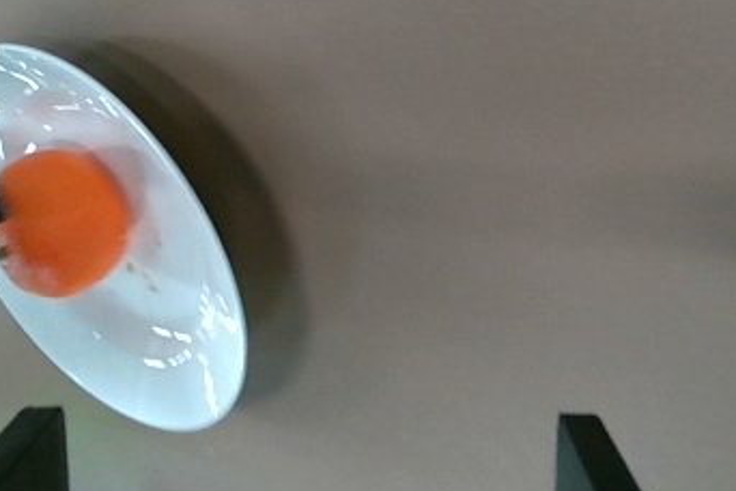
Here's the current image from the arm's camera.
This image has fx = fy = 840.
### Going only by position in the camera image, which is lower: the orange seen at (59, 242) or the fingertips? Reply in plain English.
The fingertips are lower in the camera image.

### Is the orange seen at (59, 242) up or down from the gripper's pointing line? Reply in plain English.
In the gripper frame, the vertical direction toward the orange seen at (59, 242) is down.

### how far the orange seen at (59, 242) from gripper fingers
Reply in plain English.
26.7 cm from the fingertips.

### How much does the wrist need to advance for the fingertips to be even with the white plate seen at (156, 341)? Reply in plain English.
Something like 28.4 cm.

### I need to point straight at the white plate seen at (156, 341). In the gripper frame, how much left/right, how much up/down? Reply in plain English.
It's 10.6 cm left and 9.0 cm down in the gripper's frame.

